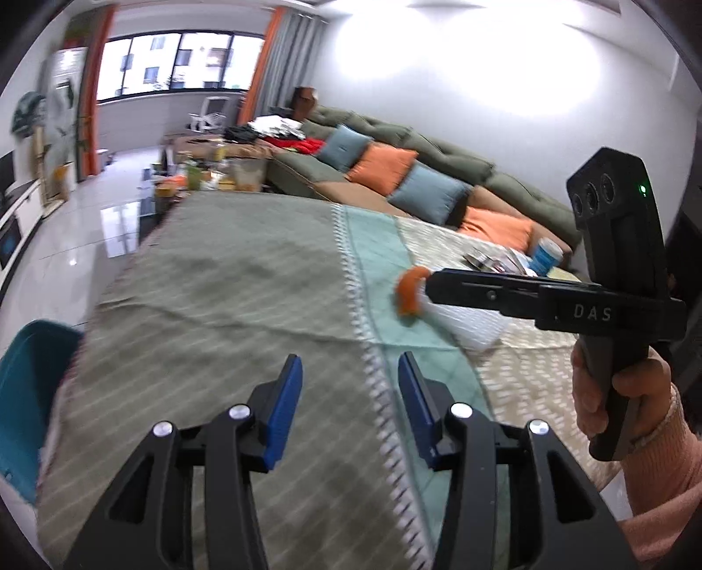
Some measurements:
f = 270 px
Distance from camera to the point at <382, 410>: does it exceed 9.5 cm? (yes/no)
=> Yes.
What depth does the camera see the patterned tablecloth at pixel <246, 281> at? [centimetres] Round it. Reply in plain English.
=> The z-distance from the camera to the patterned tablecloth at pixel <246, 281> is 21 cm.
